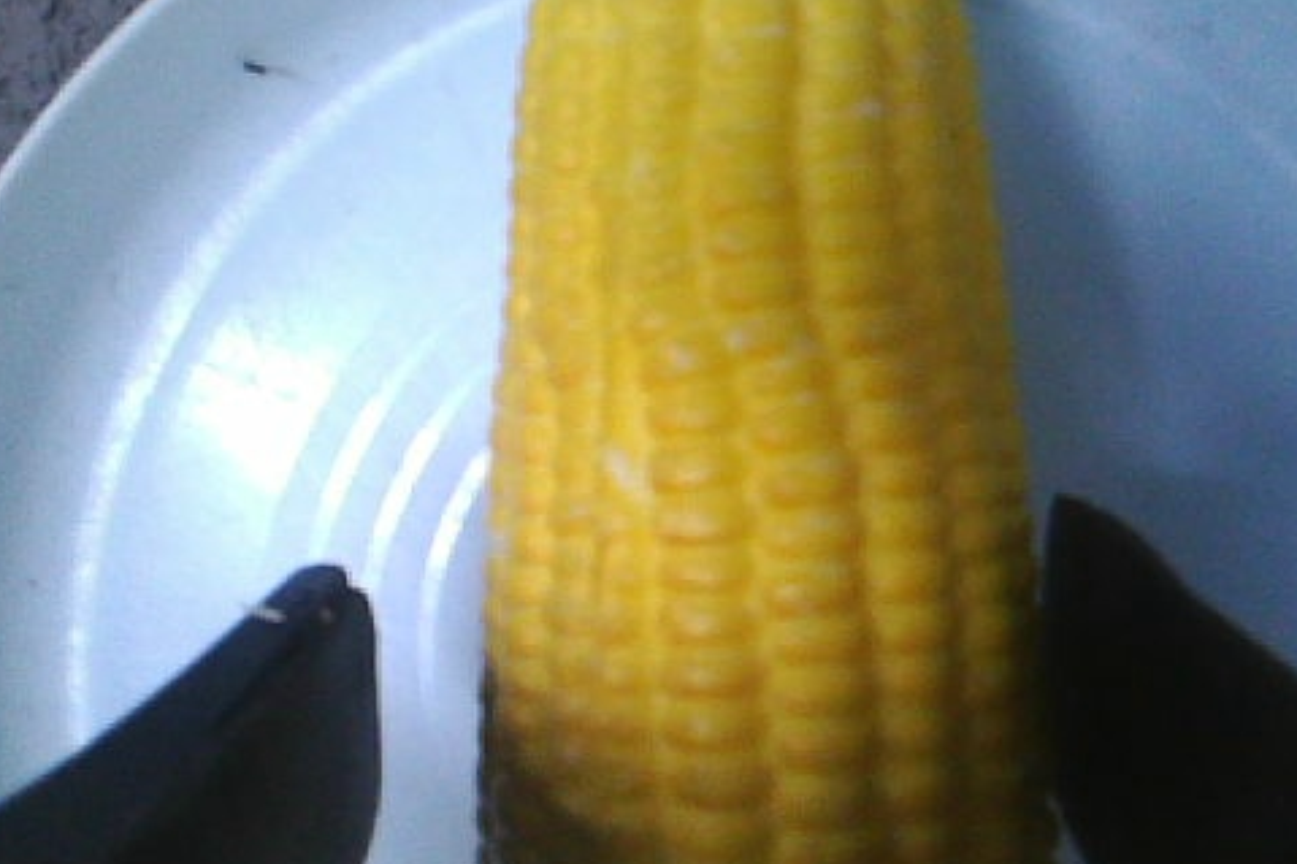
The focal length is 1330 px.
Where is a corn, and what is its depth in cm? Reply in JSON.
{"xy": [762, 754], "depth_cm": 9.7}
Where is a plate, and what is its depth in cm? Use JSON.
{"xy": [196, 372], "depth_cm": 15.1}
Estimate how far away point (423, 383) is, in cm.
15.0
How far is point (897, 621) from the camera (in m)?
0.099
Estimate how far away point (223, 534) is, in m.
0.151
